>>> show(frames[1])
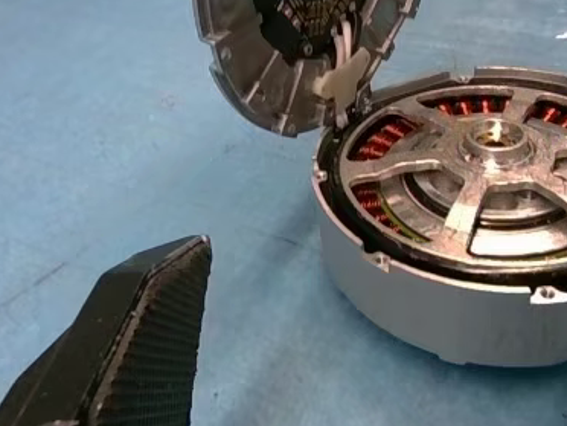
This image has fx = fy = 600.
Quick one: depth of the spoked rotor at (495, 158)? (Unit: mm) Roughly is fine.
About 150 mm
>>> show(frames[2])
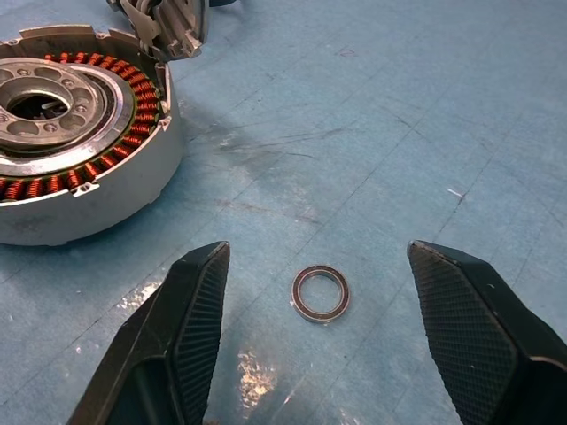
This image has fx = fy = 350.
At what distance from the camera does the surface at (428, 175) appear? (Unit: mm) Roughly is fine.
About 157 mm
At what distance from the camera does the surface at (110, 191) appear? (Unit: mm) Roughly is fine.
About 112 mm
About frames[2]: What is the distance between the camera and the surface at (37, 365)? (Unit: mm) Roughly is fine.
About 110 mm
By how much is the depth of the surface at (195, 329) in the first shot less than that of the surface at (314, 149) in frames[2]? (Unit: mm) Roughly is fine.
61 mm
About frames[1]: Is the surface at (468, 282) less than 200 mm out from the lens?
Yes
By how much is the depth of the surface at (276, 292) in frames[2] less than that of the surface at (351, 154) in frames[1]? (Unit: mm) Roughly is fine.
40 mm
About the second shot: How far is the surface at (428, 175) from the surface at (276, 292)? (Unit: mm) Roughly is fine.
About 88 mm
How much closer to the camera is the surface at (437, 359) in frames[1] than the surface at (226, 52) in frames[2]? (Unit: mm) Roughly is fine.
47 mm
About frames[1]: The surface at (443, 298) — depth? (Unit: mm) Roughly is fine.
About 126 mm
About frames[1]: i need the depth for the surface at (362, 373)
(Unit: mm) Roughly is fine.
About 149 mm
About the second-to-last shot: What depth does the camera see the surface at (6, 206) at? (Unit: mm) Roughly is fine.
About 208 mm
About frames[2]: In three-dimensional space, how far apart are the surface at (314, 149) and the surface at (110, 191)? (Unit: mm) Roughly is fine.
About 89 mm
